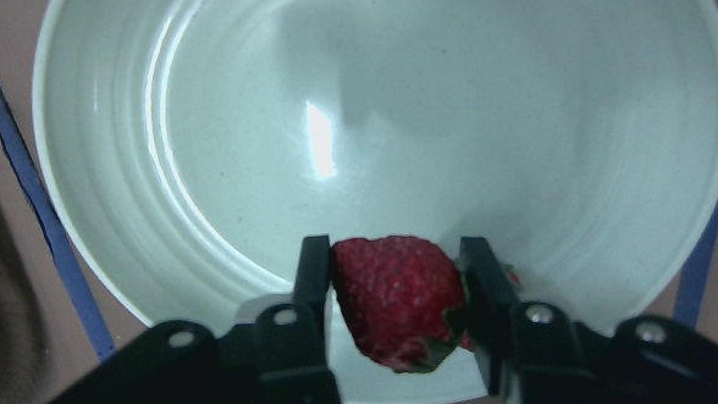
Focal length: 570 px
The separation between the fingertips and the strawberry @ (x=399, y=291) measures 27 mm.
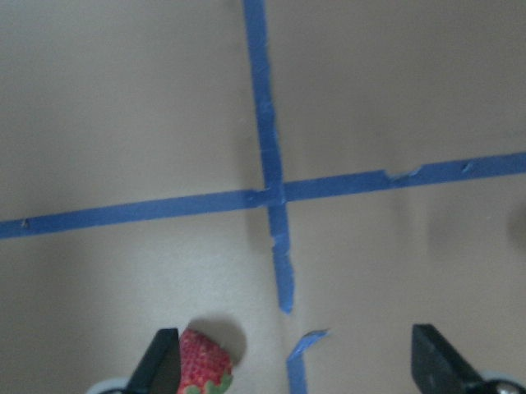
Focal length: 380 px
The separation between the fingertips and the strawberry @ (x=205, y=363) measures 51 mm.
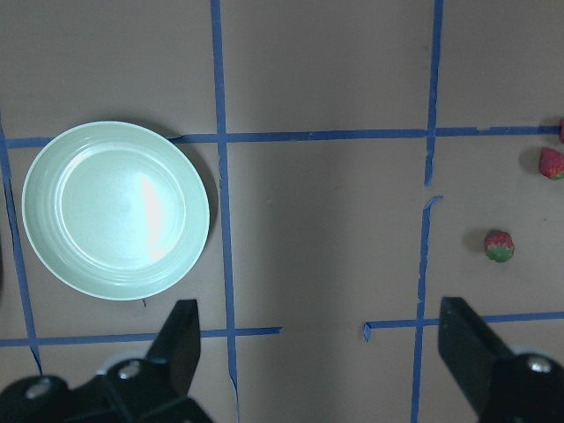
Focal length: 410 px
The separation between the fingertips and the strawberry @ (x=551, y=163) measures 431 mm.
